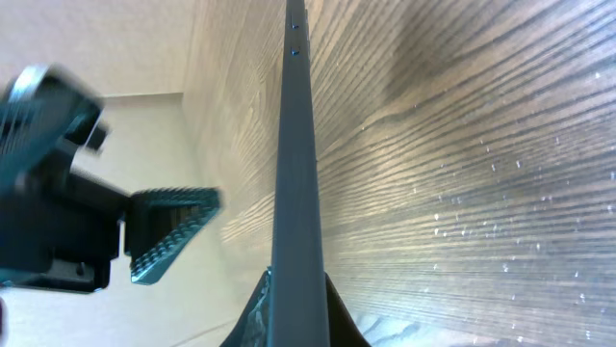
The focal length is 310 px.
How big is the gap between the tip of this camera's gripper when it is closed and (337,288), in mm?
282

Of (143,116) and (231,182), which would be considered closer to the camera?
(231,182)

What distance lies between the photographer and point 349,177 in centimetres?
28.5

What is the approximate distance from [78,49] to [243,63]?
1.228ft

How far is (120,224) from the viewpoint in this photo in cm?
22.3

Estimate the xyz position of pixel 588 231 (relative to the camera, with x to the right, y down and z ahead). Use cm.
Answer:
(12.8, 2.7, 14.0)

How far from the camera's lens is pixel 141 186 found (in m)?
0.80

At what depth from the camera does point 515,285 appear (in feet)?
0.57

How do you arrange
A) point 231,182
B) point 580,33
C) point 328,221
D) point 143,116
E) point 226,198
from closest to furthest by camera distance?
point 580,33, point 328,221, point 231,182, point 226,198, point 143,116

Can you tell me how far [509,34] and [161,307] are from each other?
855 mm

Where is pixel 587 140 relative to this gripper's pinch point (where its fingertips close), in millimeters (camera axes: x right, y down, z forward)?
(121, -48, 37)

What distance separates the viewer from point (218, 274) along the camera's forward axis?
83.7cm

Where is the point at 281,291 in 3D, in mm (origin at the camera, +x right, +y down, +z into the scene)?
(-5, 24, 63)

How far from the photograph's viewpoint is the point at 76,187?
19.0cm

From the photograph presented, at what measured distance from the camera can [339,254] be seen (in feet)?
1.09

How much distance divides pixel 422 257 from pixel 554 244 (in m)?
0.09

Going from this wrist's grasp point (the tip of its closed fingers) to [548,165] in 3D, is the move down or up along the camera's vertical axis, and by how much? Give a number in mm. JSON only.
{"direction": "up", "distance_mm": 38}

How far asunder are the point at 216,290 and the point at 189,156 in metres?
0.37

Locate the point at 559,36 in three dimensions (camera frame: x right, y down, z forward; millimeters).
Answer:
(108, -58, 132)

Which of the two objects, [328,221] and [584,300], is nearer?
[584,300]

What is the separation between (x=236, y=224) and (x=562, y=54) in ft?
2.05

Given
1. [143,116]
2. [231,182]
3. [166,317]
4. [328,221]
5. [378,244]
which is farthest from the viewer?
[143,116]

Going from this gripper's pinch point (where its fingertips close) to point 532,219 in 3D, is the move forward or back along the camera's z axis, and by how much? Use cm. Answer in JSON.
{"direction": "forward", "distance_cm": 6.4}

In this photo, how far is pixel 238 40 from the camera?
432 mm

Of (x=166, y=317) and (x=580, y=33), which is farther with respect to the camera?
(x=166, y=317)

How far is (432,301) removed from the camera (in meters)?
0.23
